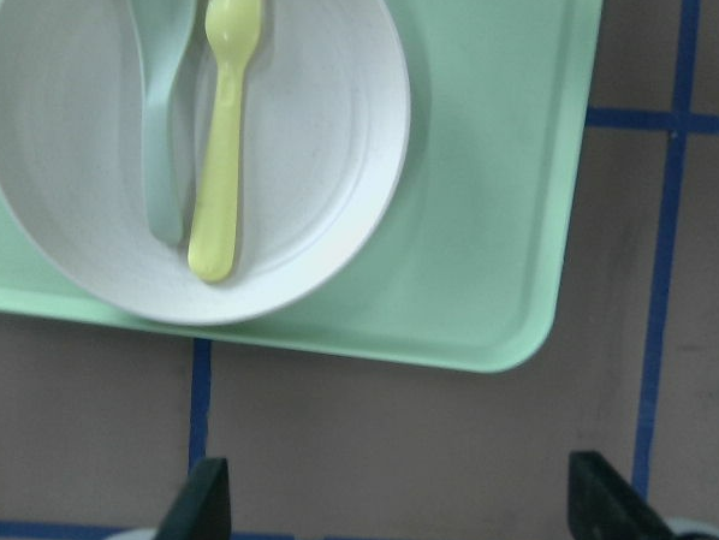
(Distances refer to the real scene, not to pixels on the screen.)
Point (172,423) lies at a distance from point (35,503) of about 86 mm.
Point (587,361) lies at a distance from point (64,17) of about 319 mm.
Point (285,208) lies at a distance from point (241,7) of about 98 mm.
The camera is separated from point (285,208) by 285 mm.
